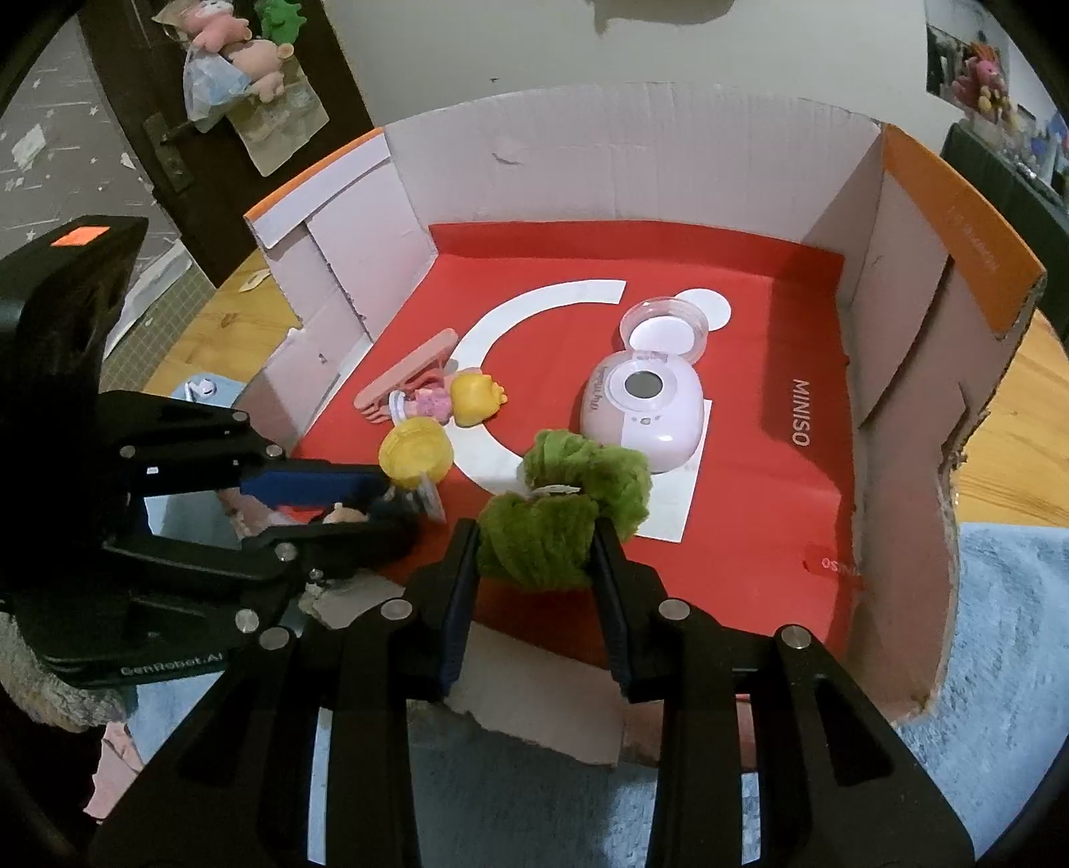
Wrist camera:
- If depth keying removed only the more distant of the fuzzy green scrunchie seen at (532, 543) and the small yellow toy seen at (476, 396), would the small yellow toy seen at (476, 396) stay in the picture?
- no
- Pulling a blind down over this picture from the top, which disappears first: the small yellow toy seen at (476, 396) or the fuzzy green scrunchie seen at (532, 543)?
- the small yellow toy
